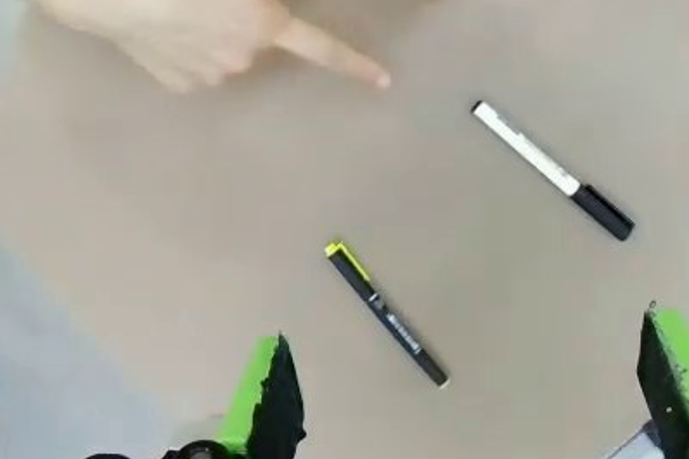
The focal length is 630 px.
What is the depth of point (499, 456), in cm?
44.8
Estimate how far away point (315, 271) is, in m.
0.444
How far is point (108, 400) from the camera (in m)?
1.510
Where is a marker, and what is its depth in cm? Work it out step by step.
Location: (587, 198)
Edge pixels: (476, 102), (628, 233)
Size in the image = sqrt((628 - 476)^2 + (233 - 102)^2) = 201 px
True size ≈ 13.6 cm
Depth = focal length * true size / size in the image = 630 * 13.6 / 201 = 42.6 cm
